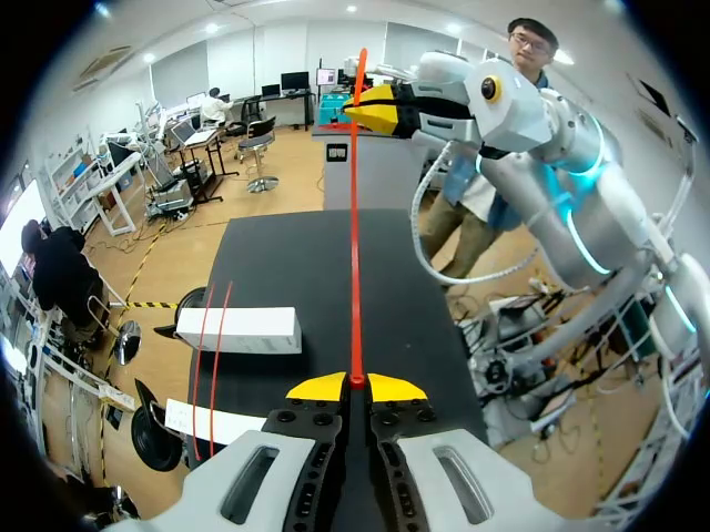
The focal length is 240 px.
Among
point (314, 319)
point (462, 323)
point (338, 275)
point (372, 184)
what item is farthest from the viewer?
point (372, 184)

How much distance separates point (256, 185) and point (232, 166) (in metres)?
0.926

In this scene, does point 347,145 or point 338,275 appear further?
point 347,145

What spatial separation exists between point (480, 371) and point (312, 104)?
4.869m

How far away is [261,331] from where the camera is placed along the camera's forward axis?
0.417m

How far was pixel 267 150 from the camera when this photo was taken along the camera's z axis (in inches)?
121.96

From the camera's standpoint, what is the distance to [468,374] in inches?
19.58

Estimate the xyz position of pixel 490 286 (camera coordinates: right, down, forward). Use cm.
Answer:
(106.8, 10.3, 171.5)

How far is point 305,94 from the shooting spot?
3.038 m

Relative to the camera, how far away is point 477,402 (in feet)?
1.474

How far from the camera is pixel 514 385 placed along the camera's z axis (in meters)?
0.946

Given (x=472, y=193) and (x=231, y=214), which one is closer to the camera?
(x=472, y=193)

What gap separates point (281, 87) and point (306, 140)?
51.39 inches

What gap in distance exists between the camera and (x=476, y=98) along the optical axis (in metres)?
0.154

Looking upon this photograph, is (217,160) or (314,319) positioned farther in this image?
(217,160)

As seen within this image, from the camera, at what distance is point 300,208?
217.3 centimetres

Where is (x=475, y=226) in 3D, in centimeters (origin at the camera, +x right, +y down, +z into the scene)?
(55.0, -22.7, 101.5)

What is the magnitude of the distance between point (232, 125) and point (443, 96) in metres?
3.193

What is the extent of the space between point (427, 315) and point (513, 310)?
0.792 metres

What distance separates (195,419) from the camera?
11.16 inches

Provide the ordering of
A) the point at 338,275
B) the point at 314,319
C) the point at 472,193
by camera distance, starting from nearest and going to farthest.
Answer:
the point at 314,319 < the point at 338,275 < the point at 472,193

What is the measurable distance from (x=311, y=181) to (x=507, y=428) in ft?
9.292

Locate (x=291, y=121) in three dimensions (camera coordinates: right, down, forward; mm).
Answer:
(-1393, -3083, 3867)
